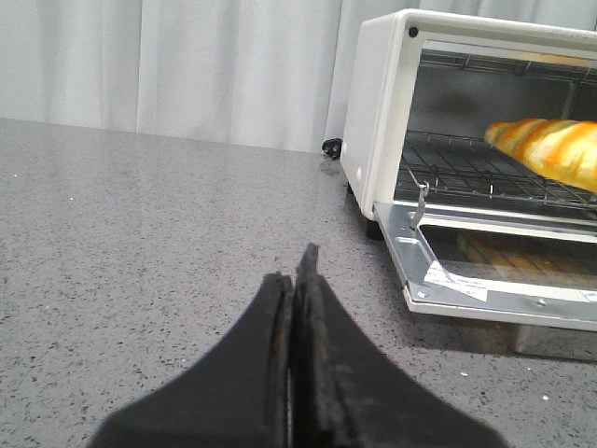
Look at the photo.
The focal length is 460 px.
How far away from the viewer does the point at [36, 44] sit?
0.705m
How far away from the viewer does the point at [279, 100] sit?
0.747m
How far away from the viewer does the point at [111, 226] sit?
0.404m
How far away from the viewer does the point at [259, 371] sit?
0.072m
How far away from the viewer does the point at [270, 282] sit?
0.116m
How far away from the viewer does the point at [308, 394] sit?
0.081m
